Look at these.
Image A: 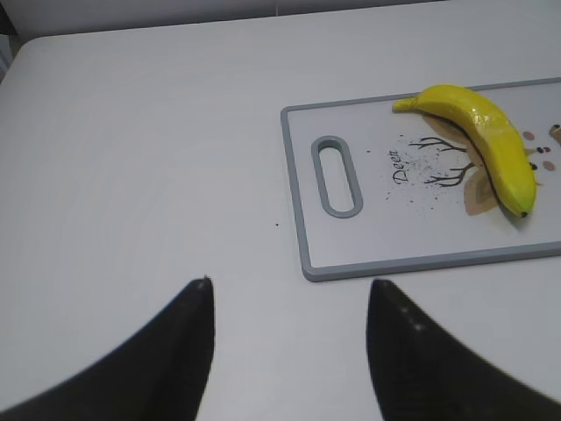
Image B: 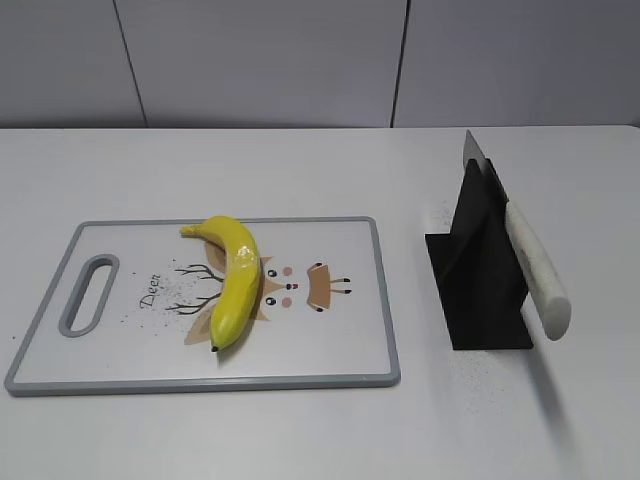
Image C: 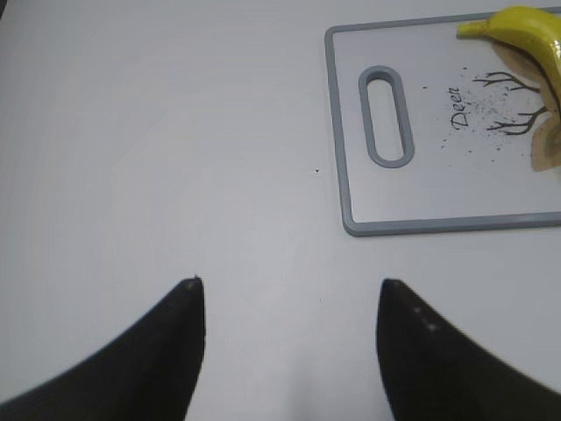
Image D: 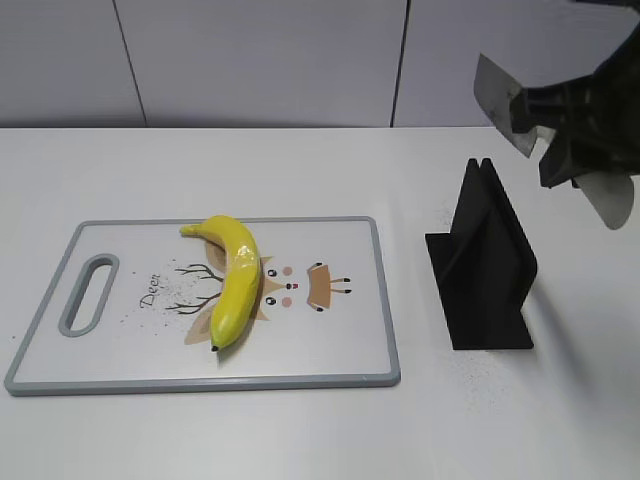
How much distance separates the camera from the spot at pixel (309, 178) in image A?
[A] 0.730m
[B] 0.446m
B
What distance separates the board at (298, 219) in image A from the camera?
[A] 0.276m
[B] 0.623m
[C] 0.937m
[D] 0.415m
D
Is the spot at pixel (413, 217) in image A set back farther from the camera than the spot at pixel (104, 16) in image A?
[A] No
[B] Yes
A
